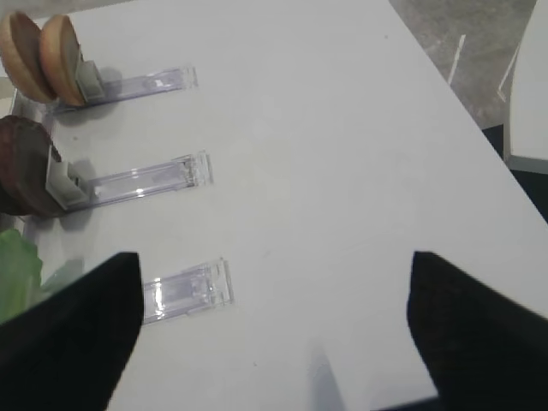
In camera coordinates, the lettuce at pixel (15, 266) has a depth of 29.0 centimeters.
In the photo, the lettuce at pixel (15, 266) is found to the left of the gripper.
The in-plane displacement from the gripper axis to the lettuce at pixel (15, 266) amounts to 17.8 centimeters to the left and 8.6 centimeters down.
